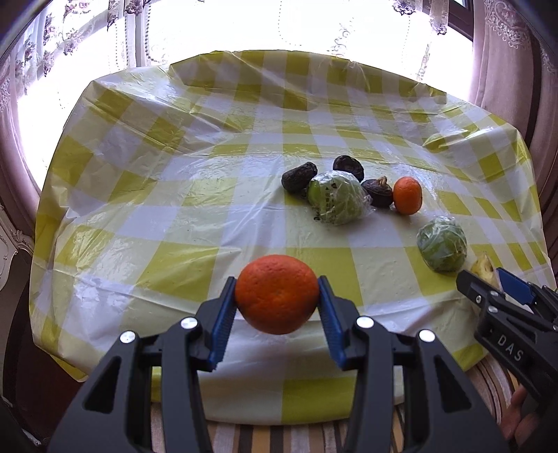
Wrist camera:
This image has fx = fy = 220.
Q: please estimate depth for the point at (397, 288)
In inches, please.
A: About 6.0 inches.
Q: please estimate depth for the point at (280, 133)
In inches, please.
A: About 14.8 inches.
Q: please estimate depth for the point at (316, 191)
In inches, please.
A: About 7.8 inches.
Q: please estimate depth for the point at (340, 396)
In inches, please.
A: About 3.9 inches.
Q: please estimate depth for the point at (117, 299)
In inches, please.
A: About 4.7 inches.
Q: please estimate depth for the point at (230, 410)
In inches, please.
A: About 3.6 inches.
Q: How far back from the lens is the point at (284, 304) in inches?
A: About 3.8 inches.
